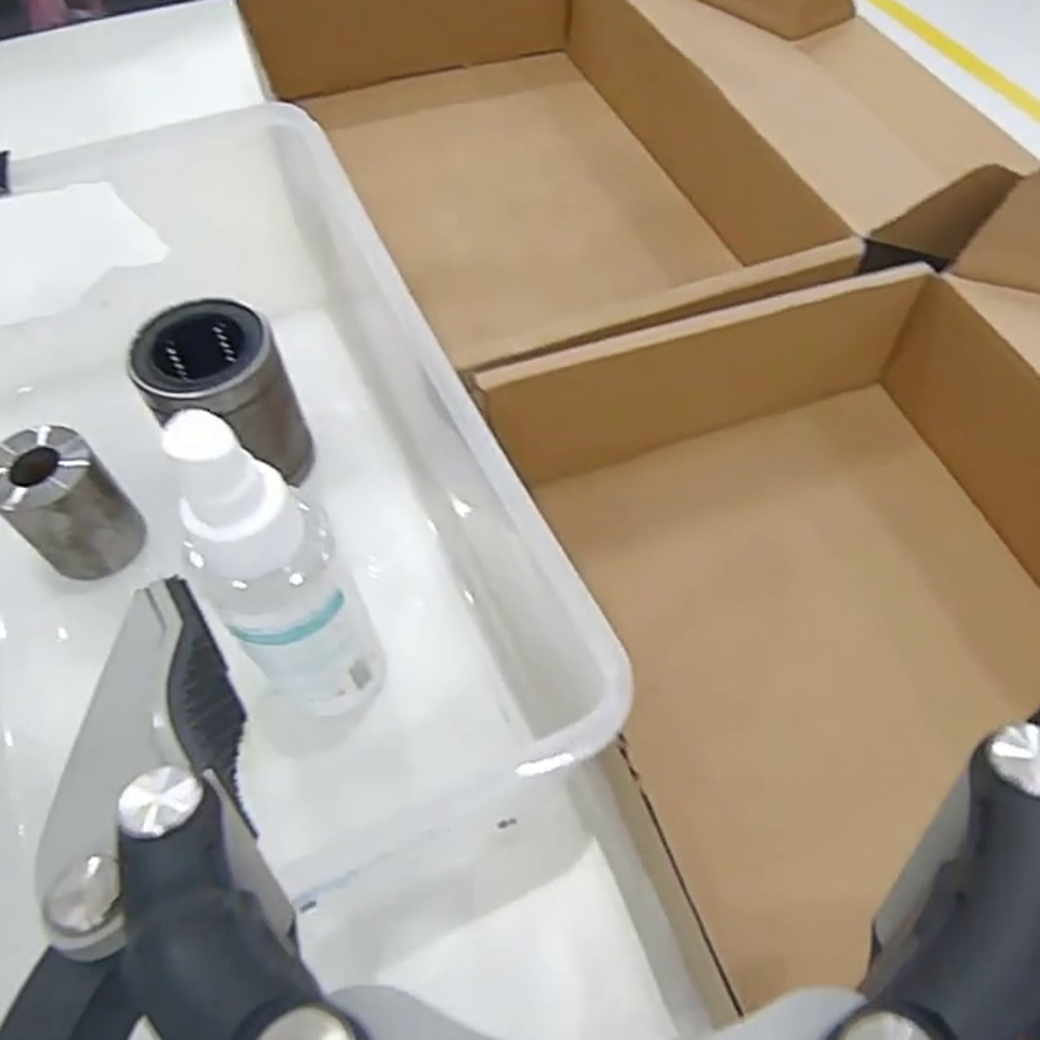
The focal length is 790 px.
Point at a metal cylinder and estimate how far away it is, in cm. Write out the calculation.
Position in the image: (60, 505)
Edge pixels: (5, 440), (128, 566)
Size in the image = sqrt((128 - 5)^2 + (566 - 440)^2) = 176 px
Physical size: about 6.2 cm
Depth = focal length * physical size / size in the image = 790 * 6.2 / 176 = 27.8 cm
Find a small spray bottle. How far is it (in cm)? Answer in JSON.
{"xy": [280, 569], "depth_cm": 21.3}
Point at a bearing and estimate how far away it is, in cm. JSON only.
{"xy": [220, 386], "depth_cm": 27.9}
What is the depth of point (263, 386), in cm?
29.3
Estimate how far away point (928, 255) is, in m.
0.37
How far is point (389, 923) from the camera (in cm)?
25.7
